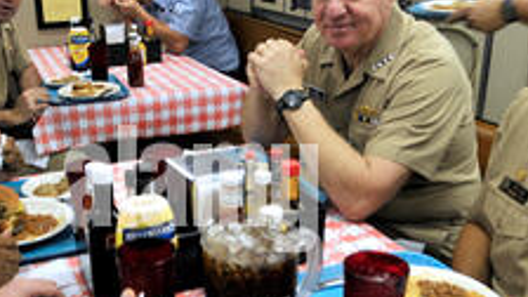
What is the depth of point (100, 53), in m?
3.294
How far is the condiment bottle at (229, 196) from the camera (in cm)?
124.0
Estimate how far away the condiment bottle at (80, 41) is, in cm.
359.1
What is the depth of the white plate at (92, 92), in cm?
296.9
